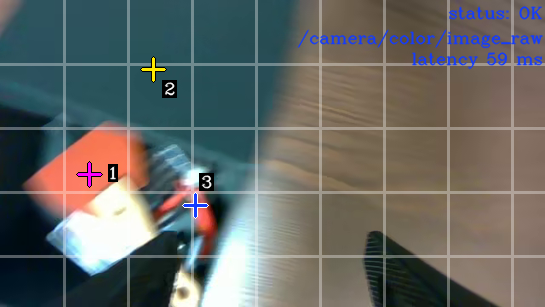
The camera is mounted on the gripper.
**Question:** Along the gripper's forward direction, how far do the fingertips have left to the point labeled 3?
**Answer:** about 5.9 inches

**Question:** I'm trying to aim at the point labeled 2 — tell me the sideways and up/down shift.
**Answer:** left 3.5 inches and up 1.6 inches

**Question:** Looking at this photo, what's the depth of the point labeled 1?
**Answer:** about 9.6 inches

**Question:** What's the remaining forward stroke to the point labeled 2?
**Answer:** about 5.6 inches

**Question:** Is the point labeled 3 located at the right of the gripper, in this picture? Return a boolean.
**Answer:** false

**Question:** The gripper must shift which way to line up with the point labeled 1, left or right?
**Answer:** left

